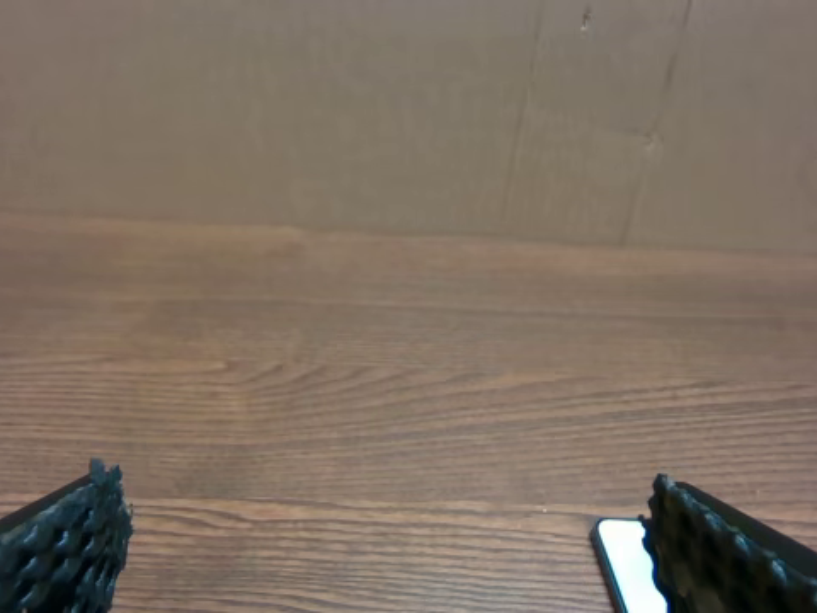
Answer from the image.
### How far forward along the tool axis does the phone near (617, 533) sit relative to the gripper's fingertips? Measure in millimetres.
about 134 millimetres

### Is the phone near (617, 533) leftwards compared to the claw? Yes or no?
no

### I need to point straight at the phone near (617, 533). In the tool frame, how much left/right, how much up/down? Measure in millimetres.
right: 116 millimetres and down: 158 millimetres

